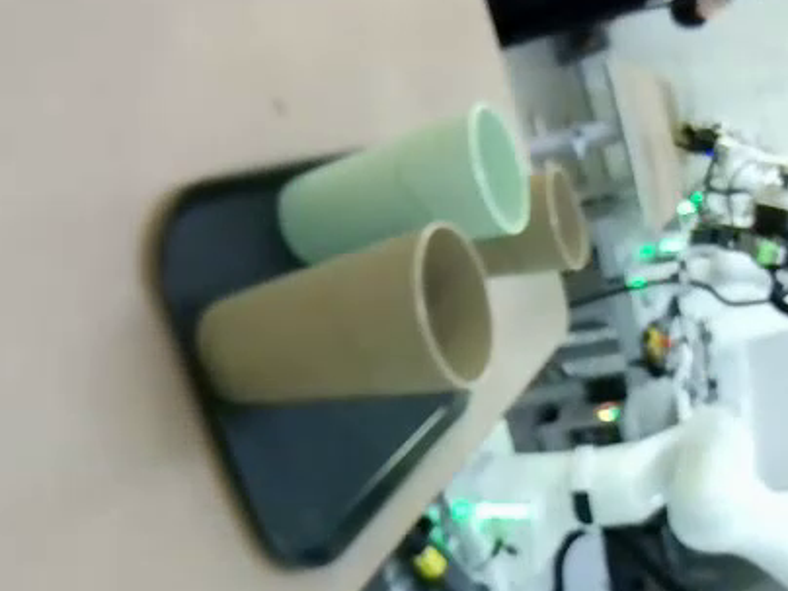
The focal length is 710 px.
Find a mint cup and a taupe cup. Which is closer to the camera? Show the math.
Mint cup: pixel (455, 172), depth ~ 41.2 cm
Taupe cup: pixel (391, 318), depth ~ 33.1 cm
Compare the depths: 33.1 < 41.2
Answer: taupe cup
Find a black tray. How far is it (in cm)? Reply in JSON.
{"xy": [313, 467], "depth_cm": 48.4}
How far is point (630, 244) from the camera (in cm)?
246.4
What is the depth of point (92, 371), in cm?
32.8
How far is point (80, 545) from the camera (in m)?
0.306
